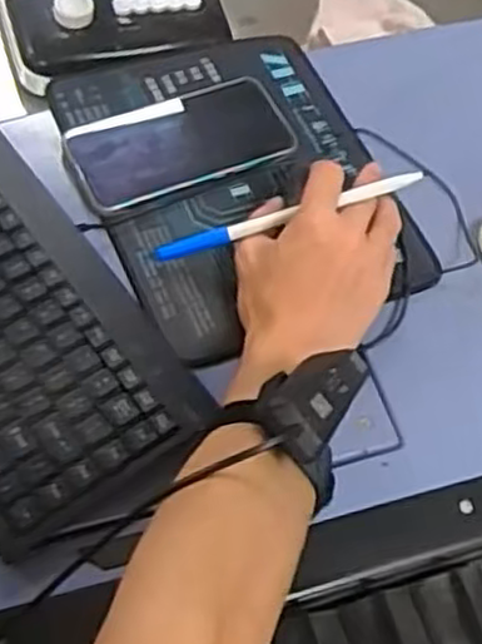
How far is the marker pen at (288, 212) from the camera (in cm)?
54.6
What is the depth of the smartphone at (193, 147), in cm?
61.6
